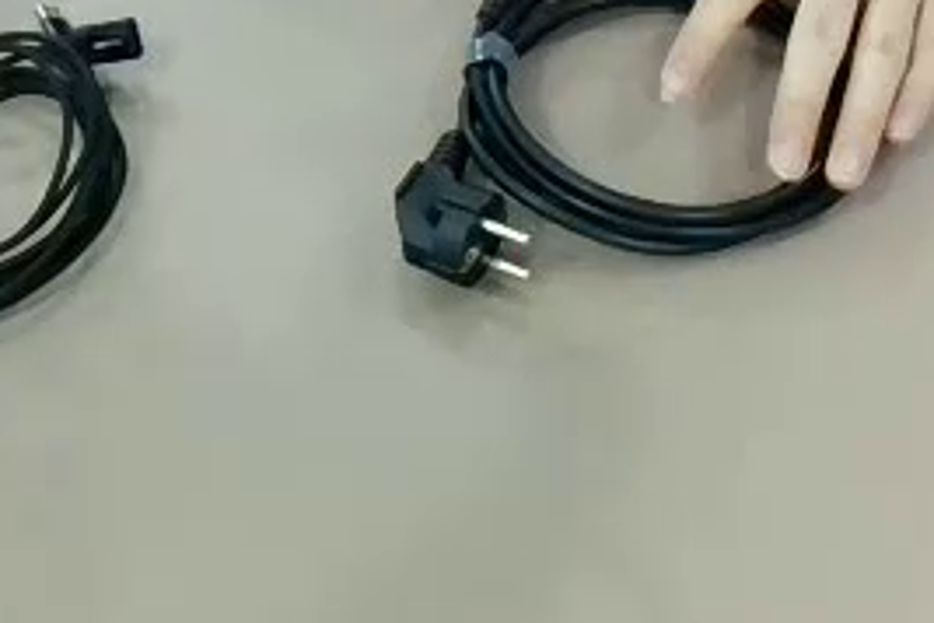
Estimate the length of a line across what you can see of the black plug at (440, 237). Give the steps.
Real size ≈ 4.1 cm
Endpoints: (407, 262), (498, 197)
Apparent size = sqrt((498 - 407)^2 + (262 - 197)^2) = 112 px
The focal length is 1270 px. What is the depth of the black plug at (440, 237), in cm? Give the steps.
Distance = focal length * real size / apparent size = 1270 * 4.1 / 112 = 46.5 cm
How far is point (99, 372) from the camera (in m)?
0.488
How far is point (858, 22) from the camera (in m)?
0.420
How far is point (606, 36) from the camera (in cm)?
49.1
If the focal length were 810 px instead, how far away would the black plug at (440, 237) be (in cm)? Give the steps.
Distance = focal length * real size / apparent size = 810 * 4.1 / 112 = 29.7 cm
